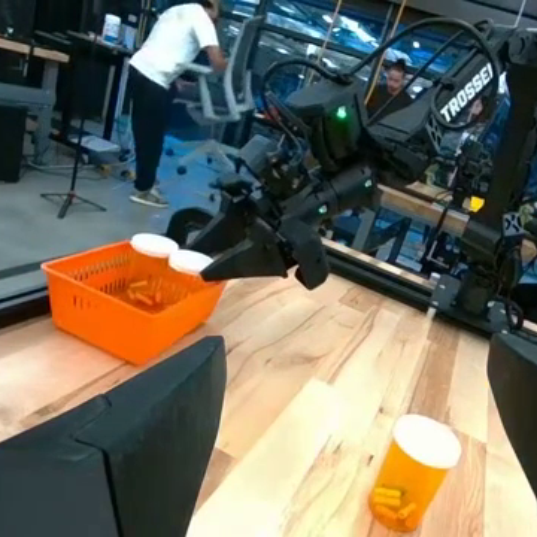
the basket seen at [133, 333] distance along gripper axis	246 mm.
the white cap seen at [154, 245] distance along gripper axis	357 mm.
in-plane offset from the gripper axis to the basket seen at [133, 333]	Left 158 mm, down 120 mm.
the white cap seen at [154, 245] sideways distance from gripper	Left 172 mm.
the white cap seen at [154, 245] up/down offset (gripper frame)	Down 80 mm.
